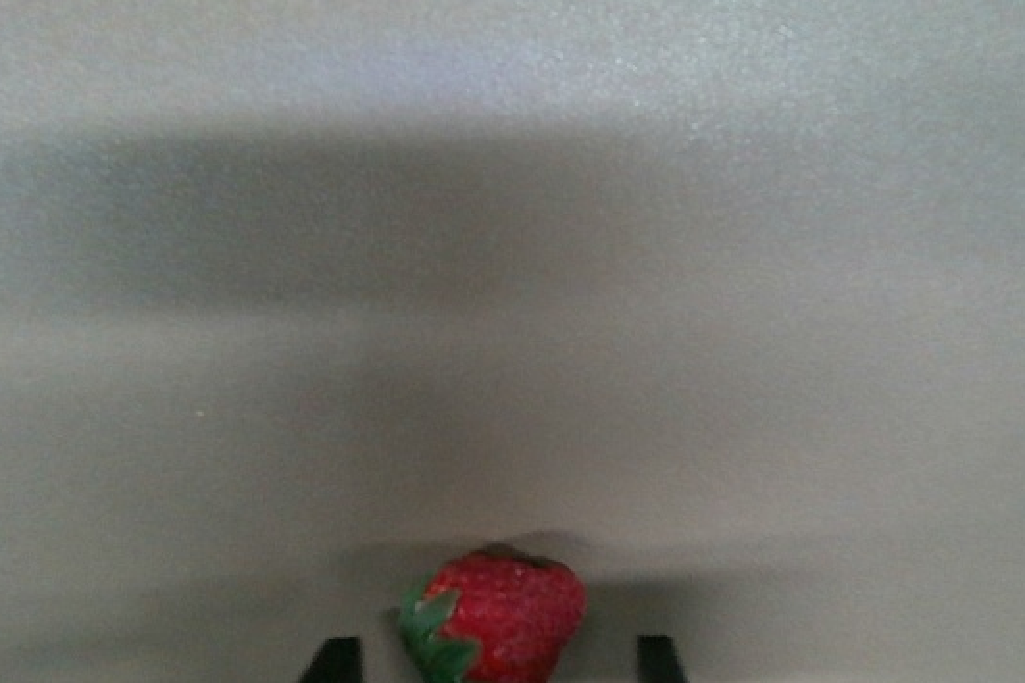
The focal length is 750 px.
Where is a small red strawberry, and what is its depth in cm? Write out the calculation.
Pixel: (487, 628)
Opposite edges: (426, 682), (567, 568)
Apparent size = √((567 − 426)² + (682 − 568)²) = 181 px
Physical size ≈ 3.5 cm
Depth = focal length × physical size ÷ apparent size = 750 × 3.5 ÷ 181 = 14.5 cm
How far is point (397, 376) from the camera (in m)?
0.14
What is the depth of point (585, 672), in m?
0.17
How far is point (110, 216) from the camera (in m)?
0.13
